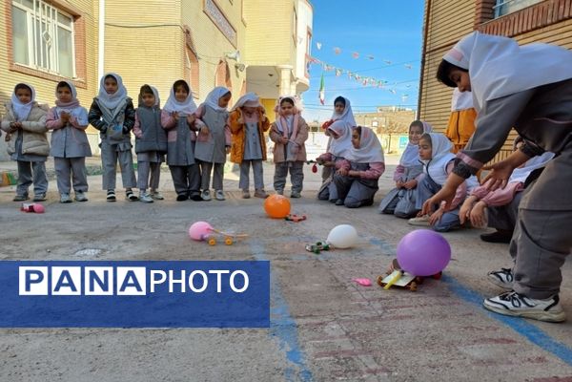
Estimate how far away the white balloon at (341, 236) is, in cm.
375.4
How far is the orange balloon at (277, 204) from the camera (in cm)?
509.8
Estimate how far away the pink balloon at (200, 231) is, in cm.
397.7
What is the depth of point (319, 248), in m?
3.72
